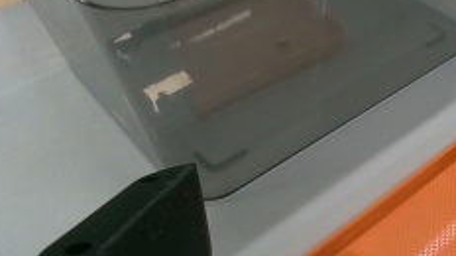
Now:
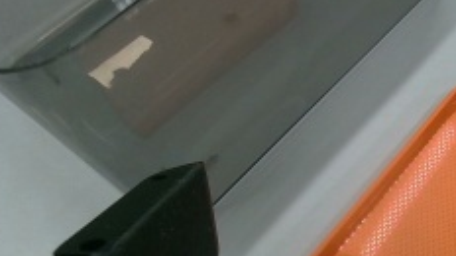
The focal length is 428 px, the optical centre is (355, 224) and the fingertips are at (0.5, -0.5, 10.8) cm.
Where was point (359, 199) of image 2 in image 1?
[369, 208]
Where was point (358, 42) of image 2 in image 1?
[392, 79]
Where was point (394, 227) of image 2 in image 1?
[400, 236]
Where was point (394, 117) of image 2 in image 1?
[414, 146]
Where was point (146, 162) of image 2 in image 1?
[193, 142]
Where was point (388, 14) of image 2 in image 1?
[421, 62]
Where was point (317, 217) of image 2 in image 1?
[329, 218]
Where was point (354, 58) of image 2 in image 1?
[386, 92]
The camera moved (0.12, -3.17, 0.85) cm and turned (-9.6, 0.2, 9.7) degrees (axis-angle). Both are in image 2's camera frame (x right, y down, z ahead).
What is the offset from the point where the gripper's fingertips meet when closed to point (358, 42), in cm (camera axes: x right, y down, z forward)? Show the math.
Same point in image 1: (392, 79)
Lens distortion: small
With the camera's turn undone = (392, 79) rotated by (9.6, -0.2, -9.7) degrees = (360, -11)
Disparity in y = -11 - 42 = -53 px
Pixels from centre = -11 - 224 = -235 px
Depth = (focal length * move down - pixels from centre * move ahead) / disparity = (428 * (-3.17) - (-235) * 0.85) / (-53) = (-1356.76 - (-199.75)) / (-53) = -1157.01 / (-53) = 21.8 cm
Right of the camera = (x - centre x) * depth / focal length = (358 - 355) * 21.8 / 428 = 0.2 cm
Down from the camera = (y - centre y) * depth / focal length = (42 - 224) * 21.8 / 428 = -9.3 cm
From the fingertips = (right, down, depth) - fingertips = (0.2, -9.3, 21.8) - (0.5, -0.5, 10.8) = (-0.3, -8.8, 11.0) cm
Would closing now pinch that exact spot? no
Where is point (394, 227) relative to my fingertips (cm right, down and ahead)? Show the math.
Same point in image 1: (400, 236)
Lens distortion: small
With the camera's turn undone = (400, 236) rotated by (9.6, -0.2, -9.7) degrees = (394, 156)
Disparity in y = 156 - 227 = -71 px
Pixels from centre = 156 - 224 = -68 px
Depth = (focal length * move down - pixels from centre * move ahead) / disparity = (428 * (-3.17) - (-68) * 0.85) / (-71) = (-1356.76 - (-57.8)) / (-71) = -1298.96 / (-71) = 18.3 cm
Right of the camera = (x - centre x) * depth / focal length = (394 - 355) * 18.3 / 428 = 1.7 cm
Down from the camera = (y - centre y) * depth / focal length = (227 - 224) * 18.3 / 428 = 0.1 cm
From the fingertips = (right, down, depth) - fingertips = (1.7, 0.1, 18.3) - (0.5, -0.5, 10.8) = (1.2, 0.6, 7.5) cm
Would closing now pinch that exact spot? no
